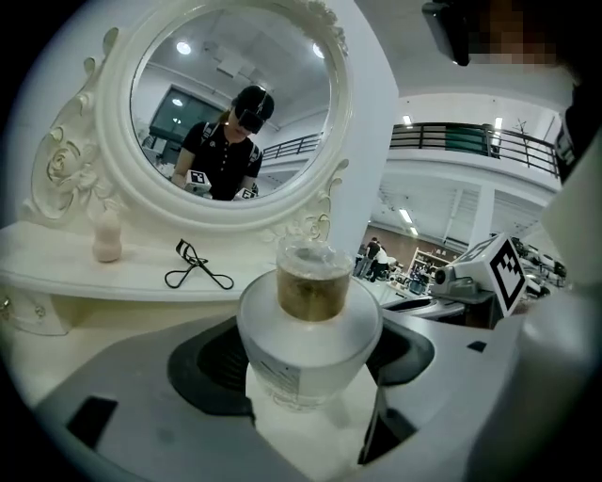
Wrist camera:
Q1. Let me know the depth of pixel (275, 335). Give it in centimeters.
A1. 6.8 cm

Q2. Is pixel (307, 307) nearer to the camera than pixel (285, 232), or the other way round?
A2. Pixel (307, 307)

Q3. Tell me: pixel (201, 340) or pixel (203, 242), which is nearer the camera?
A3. Pixel (201, 340)

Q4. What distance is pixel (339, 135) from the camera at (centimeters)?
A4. 33.9 cm

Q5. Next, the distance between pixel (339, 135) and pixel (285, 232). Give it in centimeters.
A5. 31.2 cm

